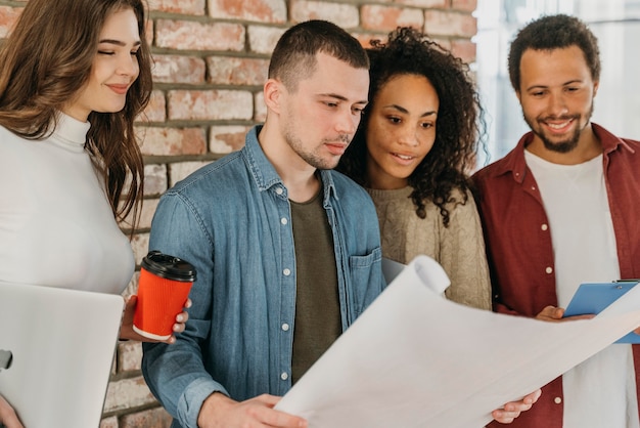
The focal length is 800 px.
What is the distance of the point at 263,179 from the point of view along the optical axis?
4.96 feet

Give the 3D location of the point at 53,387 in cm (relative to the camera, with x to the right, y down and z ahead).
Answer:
(-41, 27, 124)

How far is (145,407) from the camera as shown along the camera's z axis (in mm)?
1985

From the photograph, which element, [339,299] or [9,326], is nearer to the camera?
[9,326]

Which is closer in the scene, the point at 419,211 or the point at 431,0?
the point at 419,211

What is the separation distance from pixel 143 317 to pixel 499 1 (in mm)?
3282

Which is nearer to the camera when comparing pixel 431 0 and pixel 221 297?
pixel 221 297

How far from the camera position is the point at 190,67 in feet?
6.43

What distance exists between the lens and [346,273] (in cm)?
157

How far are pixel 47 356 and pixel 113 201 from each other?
1.34ft

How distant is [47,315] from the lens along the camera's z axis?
1230 mm

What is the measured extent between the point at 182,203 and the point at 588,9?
3086mm

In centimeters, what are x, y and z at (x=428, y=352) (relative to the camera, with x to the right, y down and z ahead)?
(14, 17, 99)

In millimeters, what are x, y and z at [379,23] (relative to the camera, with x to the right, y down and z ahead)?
(179, -571, 2387)

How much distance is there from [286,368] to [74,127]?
579 mm

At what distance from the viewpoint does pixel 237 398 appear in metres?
1.45

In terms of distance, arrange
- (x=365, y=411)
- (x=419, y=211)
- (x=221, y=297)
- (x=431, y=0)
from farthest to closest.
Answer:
1. (x=431, y=0)
2. (x=419, y=211)
3. (x=221, y=297)
4. (x=365, y=411)

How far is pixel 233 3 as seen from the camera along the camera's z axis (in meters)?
2.03

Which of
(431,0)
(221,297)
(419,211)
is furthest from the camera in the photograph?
(431,0)

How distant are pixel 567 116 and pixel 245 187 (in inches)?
34.0

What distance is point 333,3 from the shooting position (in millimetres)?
2266

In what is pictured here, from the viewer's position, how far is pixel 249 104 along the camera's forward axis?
209 cm

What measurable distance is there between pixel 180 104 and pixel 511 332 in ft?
3.91
